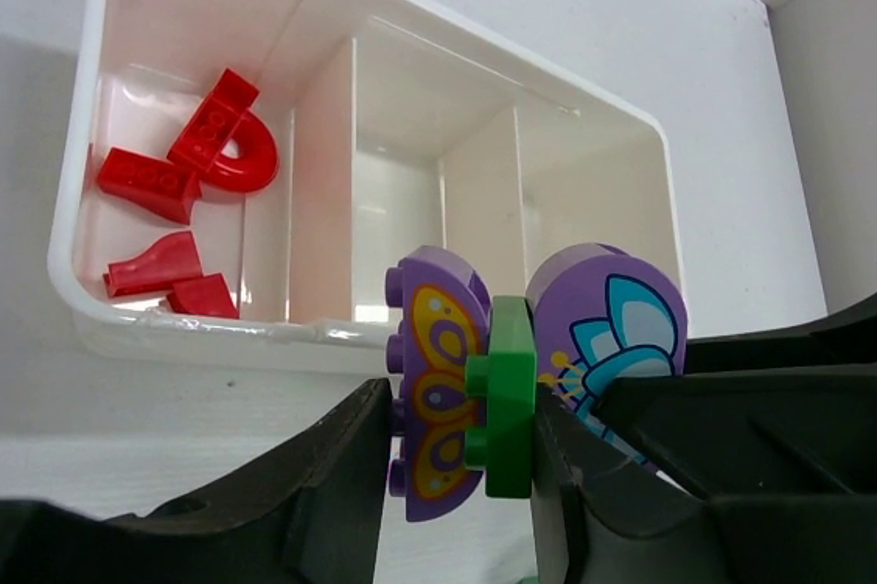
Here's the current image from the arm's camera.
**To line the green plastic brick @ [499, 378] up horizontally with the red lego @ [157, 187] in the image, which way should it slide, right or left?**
left

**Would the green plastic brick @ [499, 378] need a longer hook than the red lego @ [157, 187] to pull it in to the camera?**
no

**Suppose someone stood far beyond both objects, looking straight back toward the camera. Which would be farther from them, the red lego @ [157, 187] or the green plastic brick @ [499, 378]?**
the green plastic brick

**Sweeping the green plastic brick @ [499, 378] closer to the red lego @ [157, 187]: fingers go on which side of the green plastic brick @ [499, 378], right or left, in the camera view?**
right

